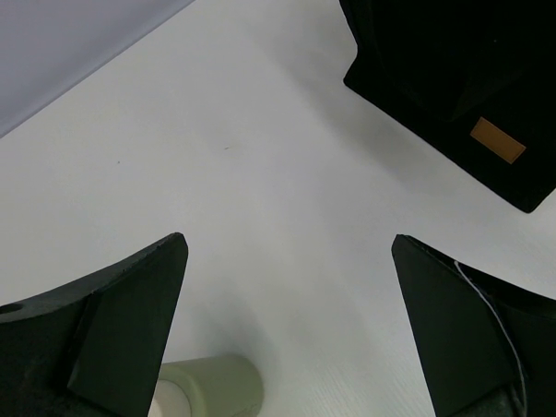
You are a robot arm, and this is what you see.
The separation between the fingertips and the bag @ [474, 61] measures 17.8 centimetres.
